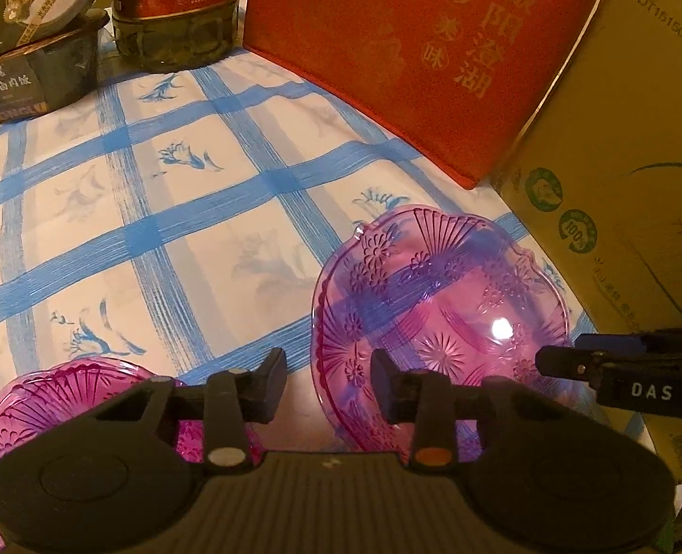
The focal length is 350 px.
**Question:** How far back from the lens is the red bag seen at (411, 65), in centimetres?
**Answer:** 26.6 cm

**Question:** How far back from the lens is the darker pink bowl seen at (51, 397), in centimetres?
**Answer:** 12.4 cm

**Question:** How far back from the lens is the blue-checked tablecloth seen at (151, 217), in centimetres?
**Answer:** 22.7 cm

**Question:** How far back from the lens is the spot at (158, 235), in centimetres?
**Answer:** 22.1 cm

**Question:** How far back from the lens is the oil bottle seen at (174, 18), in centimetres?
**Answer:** 26.5 cm

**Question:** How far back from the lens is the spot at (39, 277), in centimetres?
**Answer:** 18.3 cm

